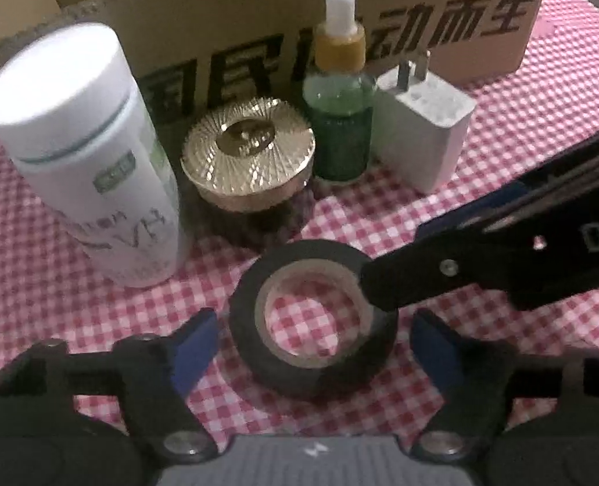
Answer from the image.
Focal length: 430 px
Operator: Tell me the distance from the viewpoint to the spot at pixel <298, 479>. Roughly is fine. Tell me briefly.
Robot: Roughly 56mm.
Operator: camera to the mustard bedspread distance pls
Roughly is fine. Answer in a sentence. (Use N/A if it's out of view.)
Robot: N/A
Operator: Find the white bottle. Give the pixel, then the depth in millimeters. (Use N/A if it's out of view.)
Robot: <90, 150>, 121mm
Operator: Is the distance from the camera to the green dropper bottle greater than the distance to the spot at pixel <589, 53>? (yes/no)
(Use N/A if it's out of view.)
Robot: no
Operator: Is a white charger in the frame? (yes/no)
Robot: yes
